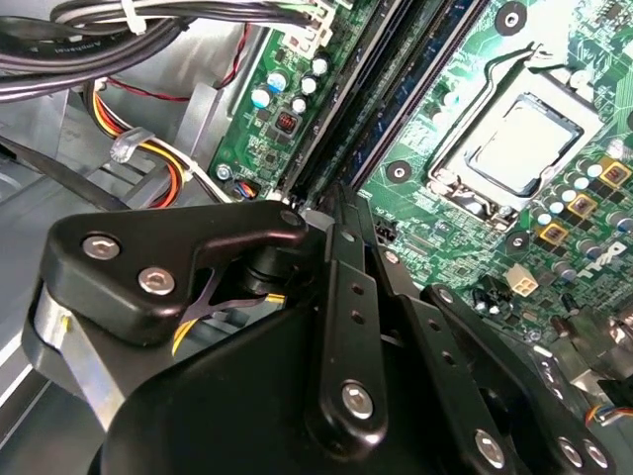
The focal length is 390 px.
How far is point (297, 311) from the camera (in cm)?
9.1
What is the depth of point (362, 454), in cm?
6.1
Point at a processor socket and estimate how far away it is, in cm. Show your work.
Location: (528, 123)
Edges: (467, 110), (562, 169)
Span in the image = √((562 - 467)² + (169 - 110)²) = 112 px
Real span ≈ 5.2 cm
Distance = focal length · real span / span in the image = 390 · 5.2 / 112 = 18.1 cm
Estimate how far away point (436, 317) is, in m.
0.101
